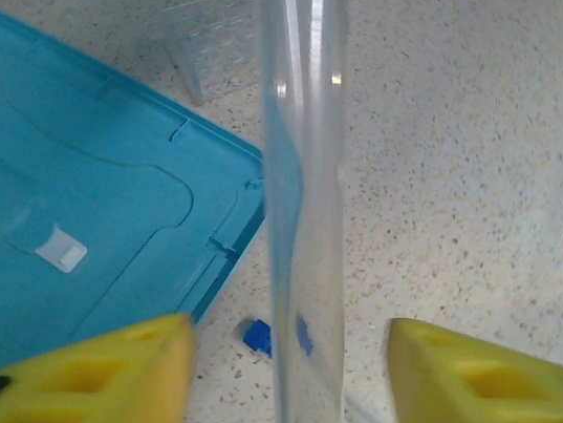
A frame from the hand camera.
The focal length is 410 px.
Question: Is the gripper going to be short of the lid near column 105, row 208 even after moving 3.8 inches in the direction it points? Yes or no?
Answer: yes

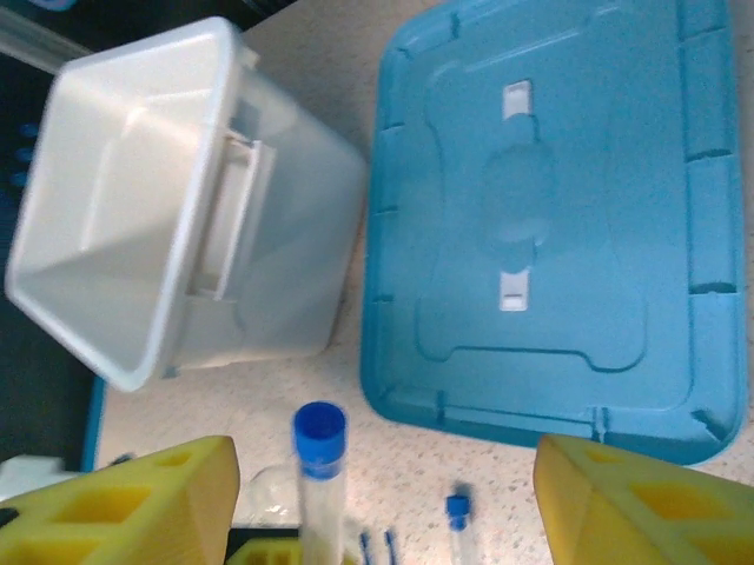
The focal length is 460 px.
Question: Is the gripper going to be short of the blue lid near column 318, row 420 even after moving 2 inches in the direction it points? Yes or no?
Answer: no

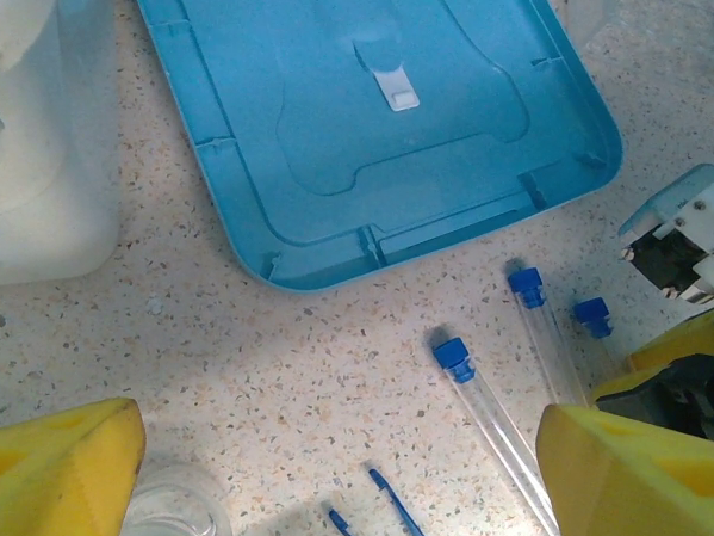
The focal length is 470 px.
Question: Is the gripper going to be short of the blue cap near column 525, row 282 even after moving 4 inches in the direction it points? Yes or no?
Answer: yes

